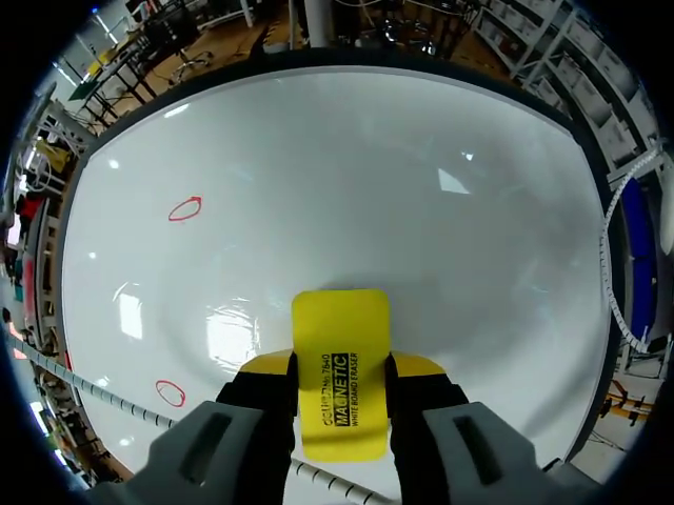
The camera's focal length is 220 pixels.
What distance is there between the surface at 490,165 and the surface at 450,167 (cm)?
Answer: It's about 4.4cm.
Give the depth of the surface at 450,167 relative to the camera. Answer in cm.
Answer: Roughly 14.4cm from the viewpoint.
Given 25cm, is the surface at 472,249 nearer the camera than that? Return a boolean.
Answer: True
